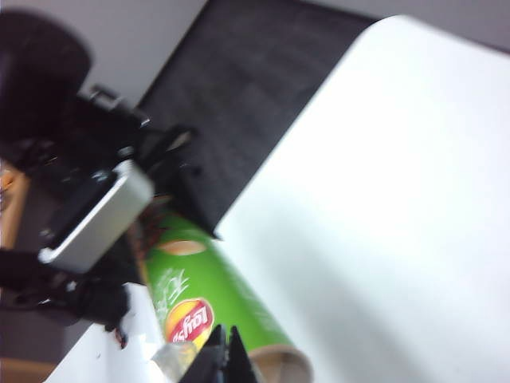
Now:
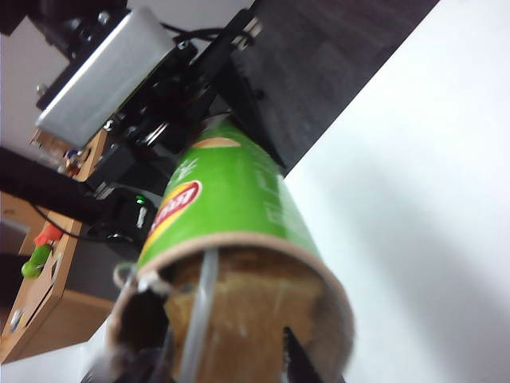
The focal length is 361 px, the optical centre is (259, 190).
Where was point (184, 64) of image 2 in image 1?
[112, 154]
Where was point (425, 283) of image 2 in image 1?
[343, 318]
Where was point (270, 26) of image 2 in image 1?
[196, 68]
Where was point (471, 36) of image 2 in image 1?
[363, 98]
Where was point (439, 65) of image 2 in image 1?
[340, 122]
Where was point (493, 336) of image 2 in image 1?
[399, 360]
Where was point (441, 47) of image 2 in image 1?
[341, 107]
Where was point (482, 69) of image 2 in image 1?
[373, 128]
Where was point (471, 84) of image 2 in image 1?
[366, 140]
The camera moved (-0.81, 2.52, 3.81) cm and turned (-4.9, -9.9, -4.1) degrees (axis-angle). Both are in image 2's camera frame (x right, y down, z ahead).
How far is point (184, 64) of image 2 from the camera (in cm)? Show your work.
Same point in image 1: (112, 154)
Lens distortion: small
Without the rotation = (112, 154) rotated by (4.9, 9.9, 4.1) degrees = (183, 117)
Disparity in y = 117 - 64 = 53 px
Pixels from centre = 117 - 190 = -73 px
Depth = (focal length * move down - pixels from centre * move ahead) / disparity = (361 * 2.52 - (-73) * 3.81) / 53 = (909.72 - (-278.13)) / 53 = 1187.85 / 53 = 22.4 cm
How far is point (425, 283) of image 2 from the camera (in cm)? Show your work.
Same point in image 1: (343, 318)
Lens distortion: small
Without the rotation = (343, 318) rotated by (4.9, 9.9, 4.1) degrees = (400, 298)
Disparity in x = 400 - 425 = -25 px
Pixels from centre = 400 - 259 = 141 px
Depth = (focal length * move right - pixels from centre * move ahead) / disparity = (361 * (-0.81) - 141 * 3.81) / (-25) = (-292.41 - 537.21) / (-25) = -829.62 / (-25) = 33.2 cm
